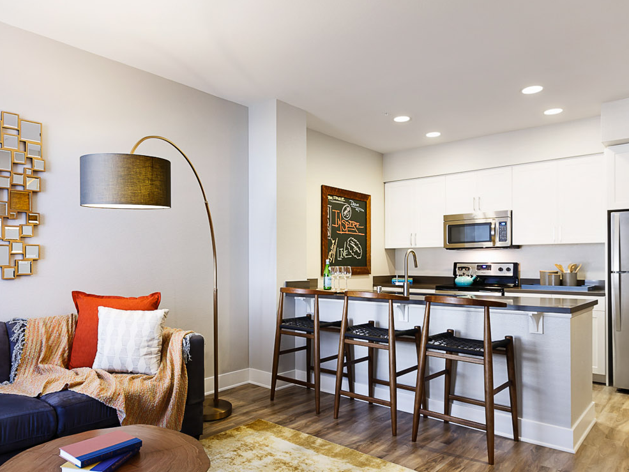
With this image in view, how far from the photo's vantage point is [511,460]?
2.91 m

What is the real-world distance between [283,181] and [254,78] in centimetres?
96

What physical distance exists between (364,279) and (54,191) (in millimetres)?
3880

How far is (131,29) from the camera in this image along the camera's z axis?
308 centimetres

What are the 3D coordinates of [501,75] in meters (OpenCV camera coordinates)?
(1.42, -1.24, 4.01)

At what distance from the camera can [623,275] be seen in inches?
180

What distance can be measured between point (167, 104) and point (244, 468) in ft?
9.38

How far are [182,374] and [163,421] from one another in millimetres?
289

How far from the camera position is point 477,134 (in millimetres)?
5756

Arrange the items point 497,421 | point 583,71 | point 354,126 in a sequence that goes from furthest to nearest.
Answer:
point 354,126, point 583,71, point 497,421

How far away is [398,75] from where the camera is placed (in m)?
3.94

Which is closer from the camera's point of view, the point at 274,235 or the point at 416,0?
the point at 416,0

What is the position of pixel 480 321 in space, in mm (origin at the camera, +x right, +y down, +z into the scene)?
(1141, 619, 3510)

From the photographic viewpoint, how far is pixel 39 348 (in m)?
2.71

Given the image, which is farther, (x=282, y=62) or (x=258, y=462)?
(x=282, y=62)

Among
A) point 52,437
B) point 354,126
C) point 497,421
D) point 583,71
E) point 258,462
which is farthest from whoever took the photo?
point 354,126

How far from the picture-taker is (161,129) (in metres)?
3.84

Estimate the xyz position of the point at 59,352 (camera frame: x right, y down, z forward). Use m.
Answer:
(-1.60, 0.73, 2.79)

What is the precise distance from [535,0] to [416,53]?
832mm

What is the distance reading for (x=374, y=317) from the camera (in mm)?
3991

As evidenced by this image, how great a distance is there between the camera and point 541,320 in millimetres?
3204

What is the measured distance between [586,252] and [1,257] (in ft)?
17.9

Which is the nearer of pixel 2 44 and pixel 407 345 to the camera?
pixel 2 44
